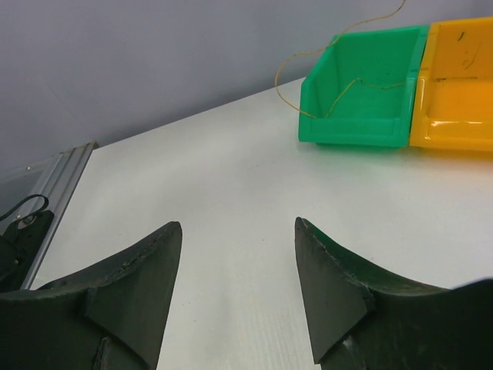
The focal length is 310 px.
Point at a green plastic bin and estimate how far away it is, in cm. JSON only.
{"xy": [384, 49], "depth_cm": 41.3}
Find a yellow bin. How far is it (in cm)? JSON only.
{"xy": [456, 86], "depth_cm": 39.2}
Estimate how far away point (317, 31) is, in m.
0.516
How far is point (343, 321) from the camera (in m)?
0.074
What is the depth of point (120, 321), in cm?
7.8
